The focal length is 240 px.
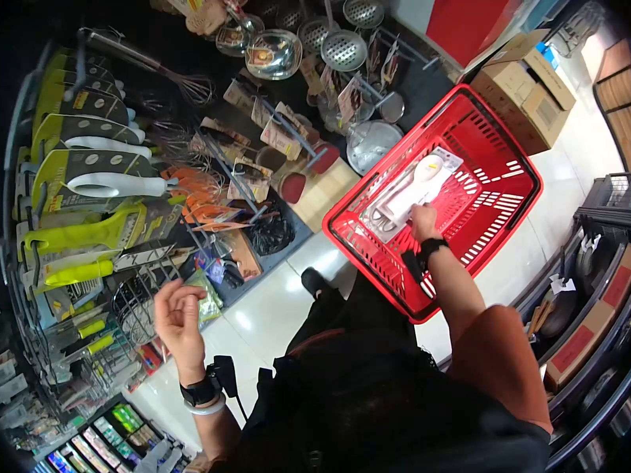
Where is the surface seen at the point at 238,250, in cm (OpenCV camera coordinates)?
(-36.7, 6.8, 112.0)

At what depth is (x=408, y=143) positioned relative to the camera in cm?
44.5

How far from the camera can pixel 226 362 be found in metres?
0.303

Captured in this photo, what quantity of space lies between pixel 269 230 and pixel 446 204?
0.707m

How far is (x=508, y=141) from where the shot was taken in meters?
0.388

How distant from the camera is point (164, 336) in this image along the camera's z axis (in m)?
0.244

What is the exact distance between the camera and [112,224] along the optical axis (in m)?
0.213

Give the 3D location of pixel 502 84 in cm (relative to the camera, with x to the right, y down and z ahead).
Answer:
(36.4, -29.2, 29.3)

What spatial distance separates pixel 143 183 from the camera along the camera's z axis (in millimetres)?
184

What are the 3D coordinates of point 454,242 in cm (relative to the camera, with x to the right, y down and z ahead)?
(37.5, 1.9, 57.8)

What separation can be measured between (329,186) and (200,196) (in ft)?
1.964

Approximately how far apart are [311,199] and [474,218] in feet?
2.067

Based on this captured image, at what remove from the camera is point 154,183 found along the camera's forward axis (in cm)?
20.1

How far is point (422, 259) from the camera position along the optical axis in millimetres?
442

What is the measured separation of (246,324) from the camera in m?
3.867

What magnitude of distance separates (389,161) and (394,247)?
31.4cm
